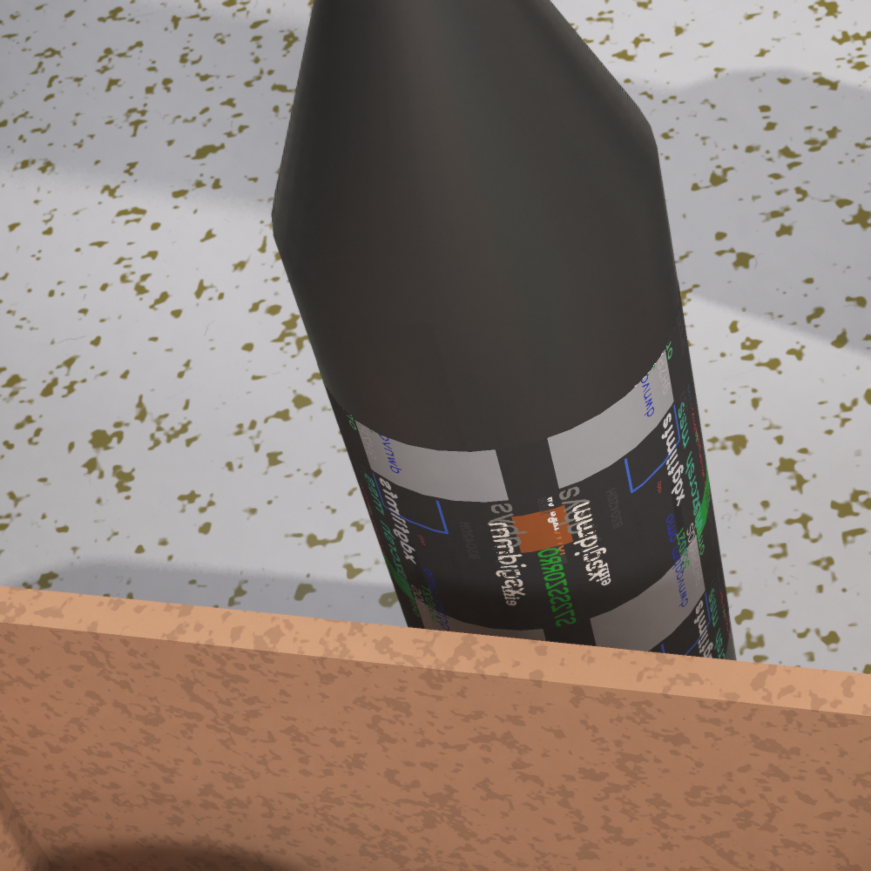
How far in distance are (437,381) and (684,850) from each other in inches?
4.68

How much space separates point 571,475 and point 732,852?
88 mm

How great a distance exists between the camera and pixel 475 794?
1.425 feet

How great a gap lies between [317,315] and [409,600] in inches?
3.58

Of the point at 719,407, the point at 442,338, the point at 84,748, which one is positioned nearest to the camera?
the point at 442,338

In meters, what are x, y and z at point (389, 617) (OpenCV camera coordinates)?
(-0.013, 0.050, 0.567)

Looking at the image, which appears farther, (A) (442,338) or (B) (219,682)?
(B) (219,682)

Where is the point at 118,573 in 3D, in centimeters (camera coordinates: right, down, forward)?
(-9.2, 4.0, 59.8)

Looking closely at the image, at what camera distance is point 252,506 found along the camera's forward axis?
60.5cm

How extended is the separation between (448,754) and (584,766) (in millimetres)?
30

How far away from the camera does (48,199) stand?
724 mm

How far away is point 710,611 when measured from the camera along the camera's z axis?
1.537ft

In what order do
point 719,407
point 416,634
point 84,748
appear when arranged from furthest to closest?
point 719,407
point 84,748
point 416,634

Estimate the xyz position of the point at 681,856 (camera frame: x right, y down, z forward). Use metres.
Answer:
(0.052, 0.089, 0.431)

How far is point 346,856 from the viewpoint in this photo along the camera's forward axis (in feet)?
1.547

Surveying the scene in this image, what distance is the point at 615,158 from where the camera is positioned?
37.5 cm

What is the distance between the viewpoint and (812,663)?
529 mm

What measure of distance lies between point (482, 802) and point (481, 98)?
0.159 m

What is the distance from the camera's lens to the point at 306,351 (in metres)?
0.645

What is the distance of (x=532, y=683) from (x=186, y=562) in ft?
0.722

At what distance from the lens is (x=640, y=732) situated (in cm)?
39.9
